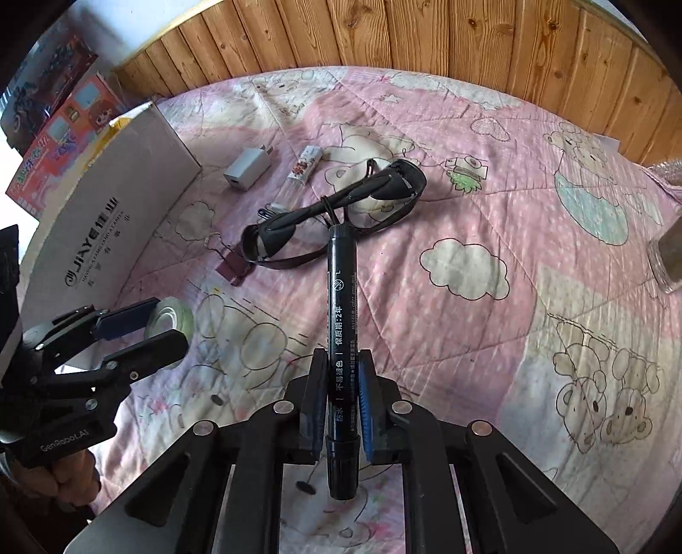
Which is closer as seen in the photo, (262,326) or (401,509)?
(401,509)

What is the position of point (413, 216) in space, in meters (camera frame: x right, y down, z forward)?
(0.056, -0.056, 0.192)

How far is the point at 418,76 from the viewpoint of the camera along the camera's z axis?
0.282m

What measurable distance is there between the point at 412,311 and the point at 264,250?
112 mm

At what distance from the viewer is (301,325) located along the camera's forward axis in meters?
0.175

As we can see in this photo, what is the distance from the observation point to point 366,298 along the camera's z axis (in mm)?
174

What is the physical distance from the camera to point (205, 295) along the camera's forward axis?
20.1 centimetres

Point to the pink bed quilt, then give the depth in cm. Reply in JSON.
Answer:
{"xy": [490, 213], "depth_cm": 18.2}

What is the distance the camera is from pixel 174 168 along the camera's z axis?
237mm

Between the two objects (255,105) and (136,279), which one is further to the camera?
(255,105)

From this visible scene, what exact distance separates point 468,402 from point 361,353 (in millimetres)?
82

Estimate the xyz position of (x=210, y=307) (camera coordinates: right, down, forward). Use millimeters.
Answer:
(-107, 15, 196)

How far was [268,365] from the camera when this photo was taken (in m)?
0.169

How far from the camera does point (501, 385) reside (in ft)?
0.444

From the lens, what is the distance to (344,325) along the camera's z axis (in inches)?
4.48

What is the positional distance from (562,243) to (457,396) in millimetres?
156

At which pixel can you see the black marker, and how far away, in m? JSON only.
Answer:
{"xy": [341, 315], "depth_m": 0.115}

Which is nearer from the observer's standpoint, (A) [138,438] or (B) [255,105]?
(A) [138,438]

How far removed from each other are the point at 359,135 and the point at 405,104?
0.092 meters
